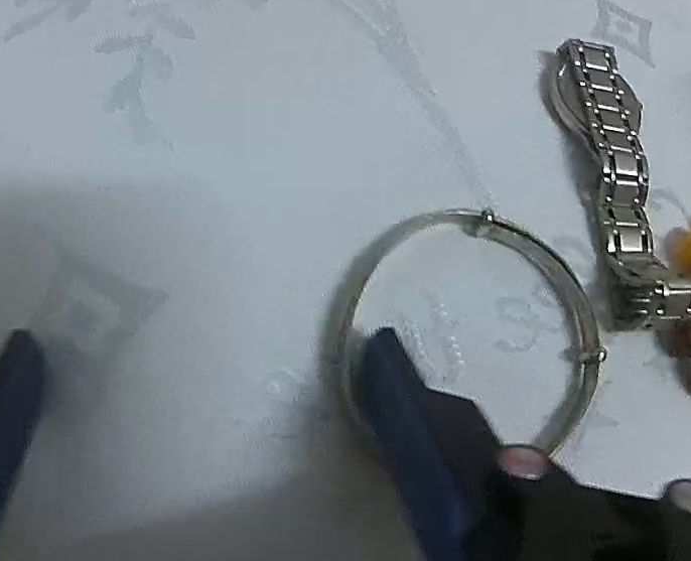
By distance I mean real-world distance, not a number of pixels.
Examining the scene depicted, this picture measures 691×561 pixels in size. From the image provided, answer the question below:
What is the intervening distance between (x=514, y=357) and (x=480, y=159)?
0.050 meters

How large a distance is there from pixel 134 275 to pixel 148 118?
0.131ft

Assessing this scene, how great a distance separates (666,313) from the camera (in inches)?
5.20

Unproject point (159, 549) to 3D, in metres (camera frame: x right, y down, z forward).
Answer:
(-0.032, 0.051, 0.105)

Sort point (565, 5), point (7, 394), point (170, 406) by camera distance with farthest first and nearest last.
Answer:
point (565, 5) → point (170, 406) → point (7, 394)

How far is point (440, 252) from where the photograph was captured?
0.458 feet

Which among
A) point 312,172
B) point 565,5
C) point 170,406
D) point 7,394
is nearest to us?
point 7,394

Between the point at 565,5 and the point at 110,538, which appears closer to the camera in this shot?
the point at 110,538

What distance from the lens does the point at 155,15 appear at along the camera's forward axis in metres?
0.148

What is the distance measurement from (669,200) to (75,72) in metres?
0.167

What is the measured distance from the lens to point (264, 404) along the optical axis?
0.119 m

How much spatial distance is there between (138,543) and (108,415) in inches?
1.02

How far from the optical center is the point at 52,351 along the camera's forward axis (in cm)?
11.3

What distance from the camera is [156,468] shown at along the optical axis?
0.362ft

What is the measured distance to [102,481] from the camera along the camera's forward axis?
0.351 feet

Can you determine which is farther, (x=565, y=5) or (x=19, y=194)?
(x=565, y=5)

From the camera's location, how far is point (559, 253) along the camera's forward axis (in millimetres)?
147

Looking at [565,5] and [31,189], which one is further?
[565,5]

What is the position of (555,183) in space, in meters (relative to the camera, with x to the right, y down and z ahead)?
(0.056, -0.023, 0.154)

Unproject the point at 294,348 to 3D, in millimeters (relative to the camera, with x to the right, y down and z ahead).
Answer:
(-10, 14, 125)

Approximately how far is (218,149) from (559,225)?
8.6 centimetres

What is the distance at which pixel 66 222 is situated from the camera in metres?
0.123

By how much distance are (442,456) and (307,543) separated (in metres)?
0.040
